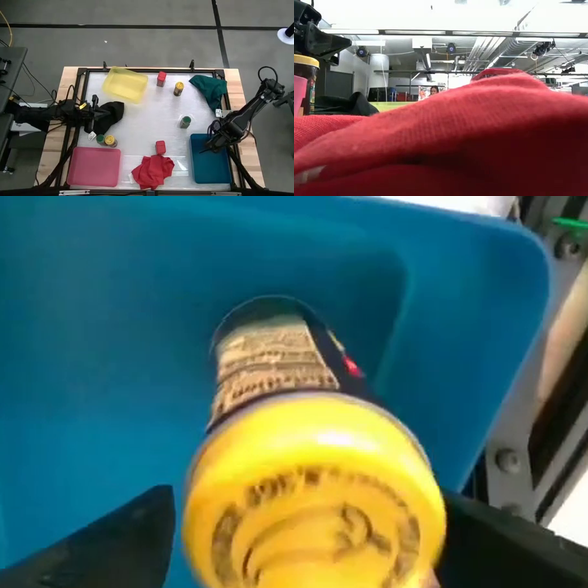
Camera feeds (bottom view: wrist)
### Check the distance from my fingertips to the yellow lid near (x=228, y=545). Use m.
0.040 metres.

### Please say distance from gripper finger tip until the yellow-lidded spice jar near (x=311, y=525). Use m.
0.037 metres.

